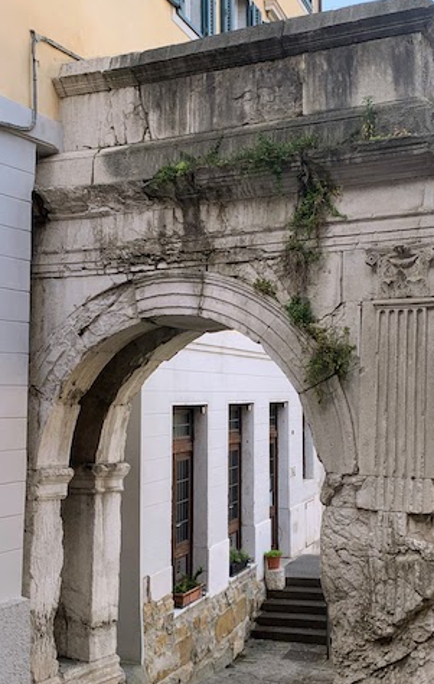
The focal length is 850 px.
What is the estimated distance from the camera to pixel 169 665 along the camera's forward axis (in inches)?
336

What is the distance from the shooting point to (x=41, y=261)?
6.41m

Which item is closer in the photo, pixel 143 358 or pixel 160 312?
pixel 160 312

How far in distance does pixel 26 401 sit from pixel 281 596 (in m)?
6.51

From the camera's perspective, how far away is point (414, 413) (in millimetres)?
4957

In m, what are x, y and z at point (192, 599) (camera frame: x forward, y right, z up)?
(9.21, -0.27, -2.80)

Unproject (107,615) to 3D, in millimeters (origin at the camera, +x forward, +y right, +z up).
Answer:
(7197, -931, -2322)

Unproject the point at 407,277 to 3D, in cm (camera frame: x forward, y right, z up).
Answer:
(505, 113, 38)

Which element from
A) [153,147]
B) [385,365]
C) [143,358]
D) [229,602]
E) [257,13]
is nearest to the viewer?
[385,365]

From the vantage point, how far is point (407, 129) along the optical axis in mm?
5103

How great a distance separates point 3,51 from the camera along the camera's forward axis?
20.0 feet

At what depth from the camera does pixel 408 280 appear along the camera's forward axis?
5.05 metres

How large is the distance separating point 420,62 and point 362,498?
8.72 feet

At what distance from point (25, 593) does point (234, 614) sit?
187 inches

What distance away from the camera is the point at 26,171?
623cm

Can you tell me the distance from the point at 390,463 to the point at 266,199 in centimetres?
189

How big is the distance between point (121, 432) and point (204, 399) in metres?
2.53

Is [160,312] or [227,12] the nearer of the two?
[160,312]

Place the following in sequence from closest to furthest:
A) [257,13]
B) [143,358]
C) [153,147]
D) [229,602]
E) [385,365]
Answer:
[385,365], [153,147], [143,358], [229,602], [257,13]

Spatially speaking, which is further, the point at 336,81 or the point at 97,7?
the point at 97,7

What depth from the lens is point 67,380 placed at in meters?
6.25

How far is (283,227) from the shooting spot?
5.54 m

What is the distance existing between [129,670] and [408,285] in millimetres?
4807
